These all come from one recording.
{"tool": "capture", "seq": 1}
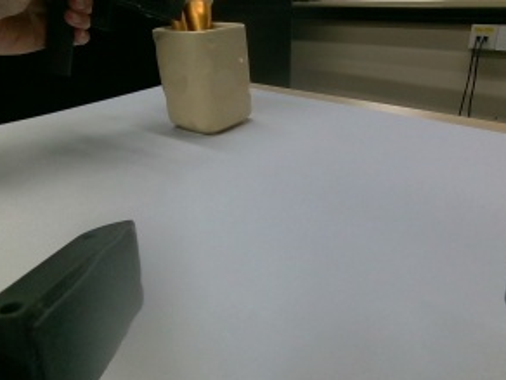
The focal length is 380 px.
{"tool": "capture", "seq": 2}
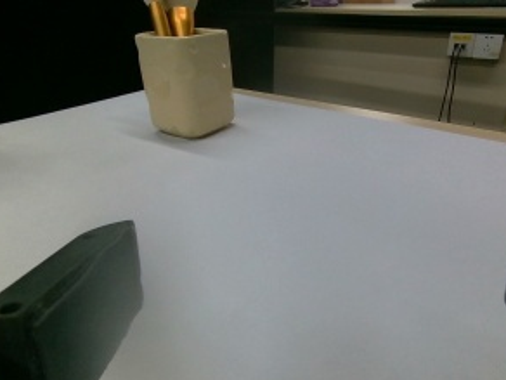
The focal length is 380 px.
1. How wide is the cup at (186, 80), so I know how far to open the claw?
It's about 0.096 meters across.
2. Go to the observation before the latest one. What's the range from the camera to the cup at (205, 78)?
The depth is 0.393 meters.
